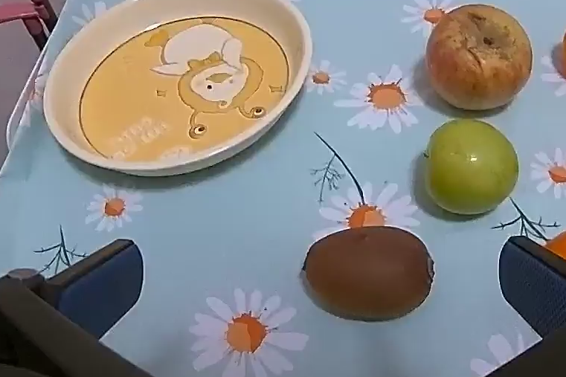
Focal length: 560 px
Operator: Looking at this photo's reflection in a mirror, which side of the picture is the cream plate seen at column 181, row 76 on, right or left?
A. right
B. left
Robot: A
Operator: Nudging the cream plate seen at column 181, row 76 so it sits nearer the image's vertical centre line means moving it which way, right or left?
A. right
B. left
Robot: A
